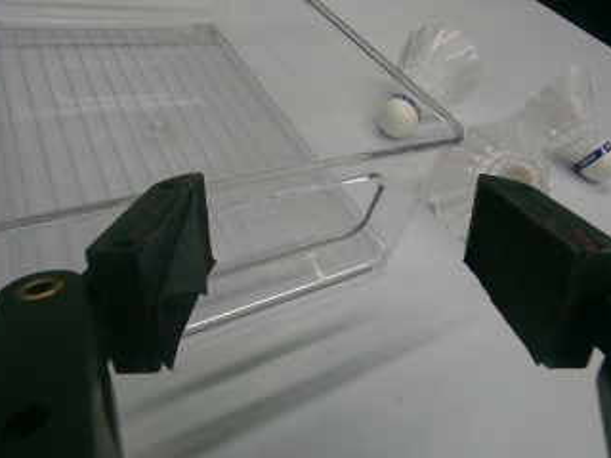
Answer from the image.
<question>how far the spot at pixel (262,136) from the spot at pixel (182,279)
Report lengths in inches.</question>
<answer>~6.8 in</answer>
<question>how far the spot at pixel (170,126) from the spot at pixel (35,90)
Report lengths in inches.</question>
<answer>~3.0 in</answer>
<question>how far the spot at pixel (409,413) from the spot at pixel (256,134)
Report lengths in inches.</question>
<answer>~6.8 in</answer>
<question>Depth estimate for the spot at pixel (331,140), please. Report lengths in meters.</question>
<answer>~0.262 m</answer>
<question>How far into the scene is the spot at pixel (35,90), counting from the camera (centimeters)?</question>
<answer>~23.4 cm</answer>
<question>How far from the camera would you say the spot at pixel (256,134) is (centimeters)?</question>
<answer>~24.9 cm</answer>
